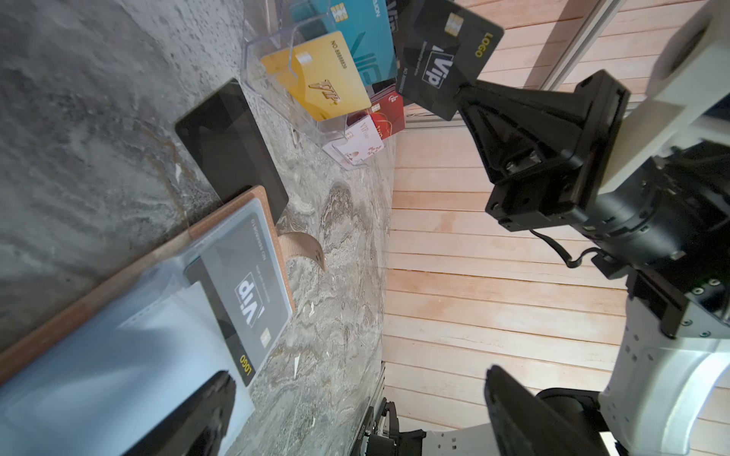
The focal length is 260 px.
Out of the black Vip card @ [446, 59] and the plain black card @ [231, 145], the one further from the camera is the black Vip card.
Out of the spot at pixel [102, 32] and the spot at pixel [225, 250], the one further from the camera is the spot at pixel [225, 250].
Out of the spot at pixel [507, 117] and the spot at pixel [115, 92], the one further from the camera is the spot at pixel [507, 117].
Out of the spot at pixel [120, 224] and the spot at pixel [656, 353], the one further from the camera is the spot at pixel [656, 353].
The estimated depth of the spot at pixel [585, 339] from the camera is 70.5 cm.
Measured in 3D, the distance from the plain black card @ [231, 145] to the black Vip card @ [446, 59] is 14.8 cm.
